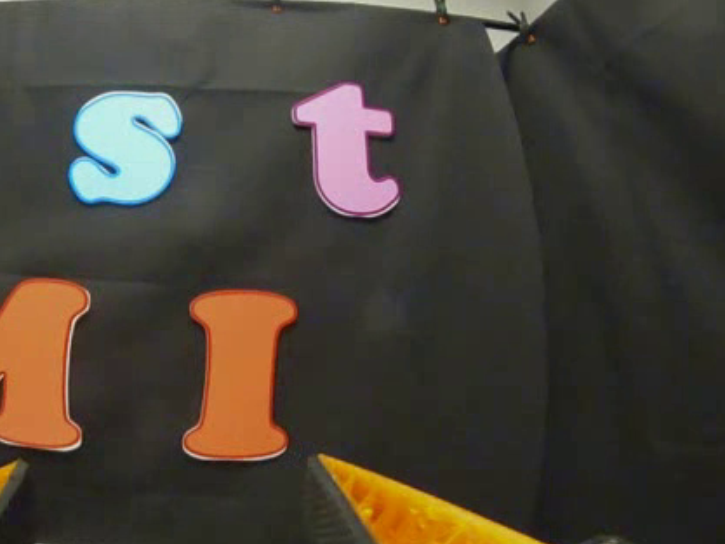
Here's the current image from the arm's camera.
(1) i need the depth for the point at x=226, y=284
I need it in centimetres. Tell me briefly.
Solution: Close to 81.9 cm.
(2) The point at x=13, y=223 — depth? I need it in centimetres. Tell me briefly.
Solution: 73.5 cm from the camera.
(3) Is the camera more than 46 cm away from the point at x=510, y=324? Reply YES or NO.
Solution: YES
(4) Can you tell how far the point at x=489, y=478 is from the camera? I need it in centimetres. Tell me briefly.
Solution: It's roughly 87.6 cm from the lens.
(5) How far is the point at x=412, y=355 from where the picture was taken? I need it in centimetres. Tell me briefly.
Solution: The depth is 88.8 cm.
